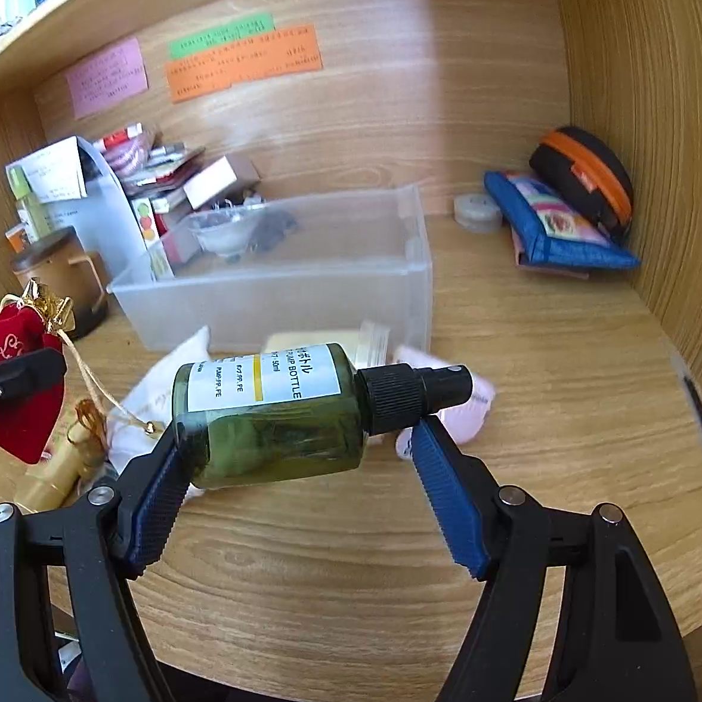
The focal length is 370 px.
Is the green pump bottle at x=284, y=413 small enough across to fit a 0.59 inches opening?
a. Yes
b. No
b
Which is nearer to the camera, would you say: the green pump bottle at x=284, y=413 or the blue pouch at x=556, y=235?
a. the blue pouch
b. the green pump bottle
b
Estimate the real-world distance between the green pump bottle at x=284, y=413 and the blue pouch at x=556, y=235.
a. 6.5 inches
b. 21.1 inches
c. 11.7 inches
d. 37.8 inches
c
